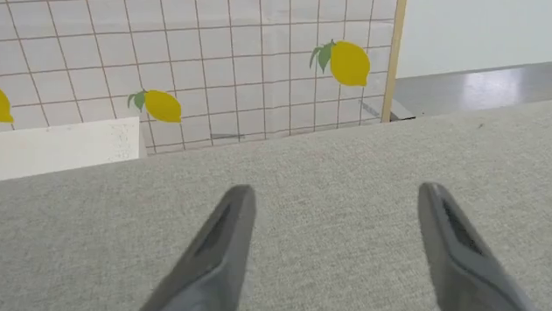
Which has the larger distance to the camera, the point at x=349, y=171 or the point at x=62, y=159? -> The point at x=62, y=159, it's more distant.
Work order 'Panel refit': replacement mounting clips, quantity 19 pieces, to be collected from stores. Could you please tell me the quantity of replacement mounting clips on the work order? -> The work order lists 19 pieces.
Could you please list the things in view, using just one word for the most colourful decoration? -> Lemons
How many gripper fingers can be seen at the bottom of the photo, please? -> Two gripper fingers
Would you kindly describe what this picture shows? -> Two dark gripper fingers reach over a bare grey speckled surface, with a white grid-patterned panel behind it.
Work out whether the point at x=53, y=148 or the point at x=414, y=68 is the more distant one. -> The point at x=414, y=68, I'd say.
